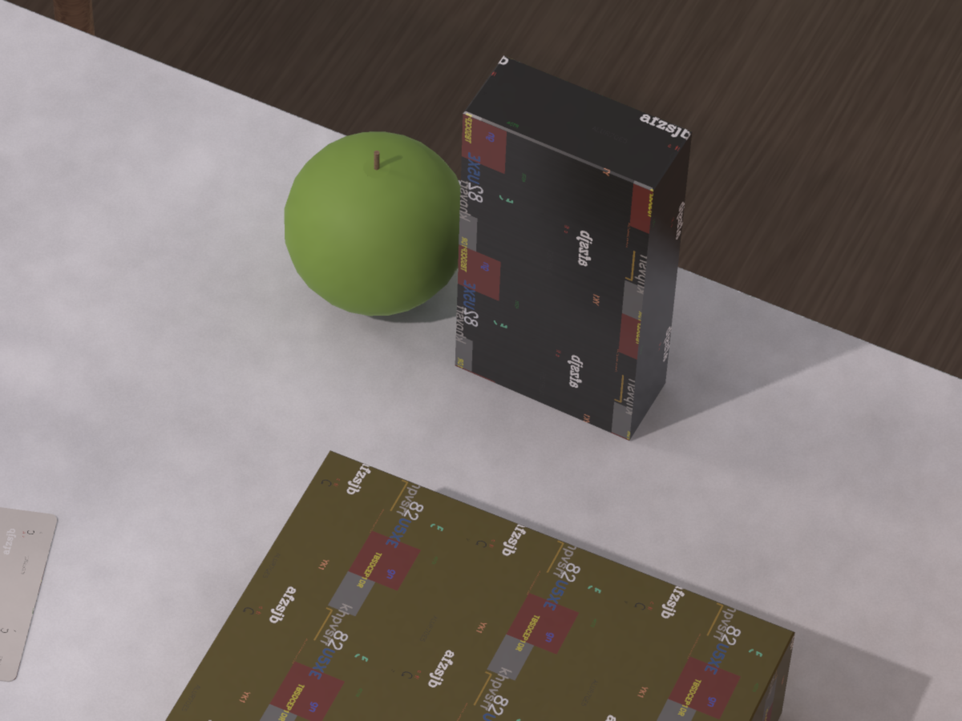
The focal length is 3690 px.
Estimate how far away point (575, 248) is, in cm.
153.6
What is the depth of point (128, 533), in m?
1.581
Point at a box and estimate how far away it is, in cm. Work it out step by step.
Position in the image: (568, 245)
Edge pixels: (459, 236), (678, 260)
Span in the image = sqrt((678 - 459)^2 + (260 - 236)^2) = 220 px
True span ≈ 9.3 cm
Depth = focal length * true span / span in the image = 3690 * 9.3 / 220 = 156.0 cm
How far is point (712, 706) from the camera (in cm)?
146.1
